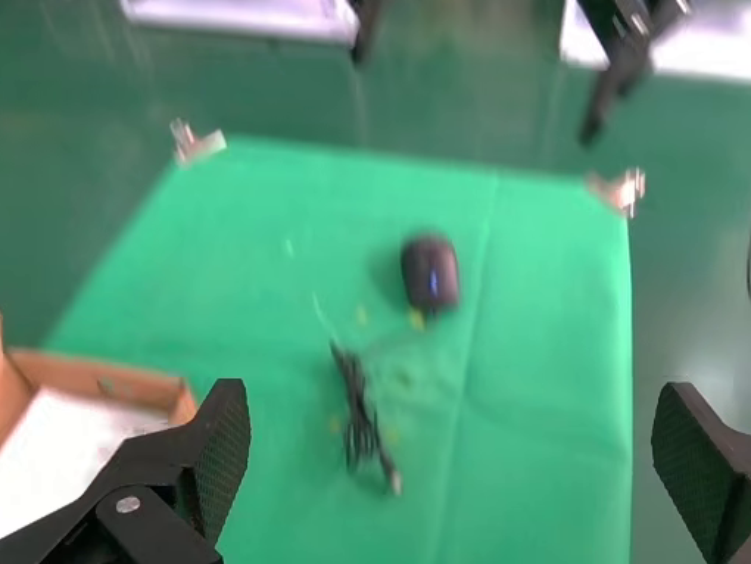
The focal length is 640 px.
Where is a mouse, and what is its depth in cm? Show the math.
Pixel: (432, 270)
Opposite edges: (425, 235), (436, 318)
Apparent size = sqrt((436 - 425)**2 + (318 - 235)**2) = 84 px
Actual size ~ 8.5 cm
Distance = focal length * actual size / apparent size = 640 * 8.5 / 84 = 64.8 cm
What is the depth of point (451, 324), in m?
0.615
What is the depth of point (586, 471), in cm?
53.1
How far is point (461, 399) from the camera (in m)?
0.569
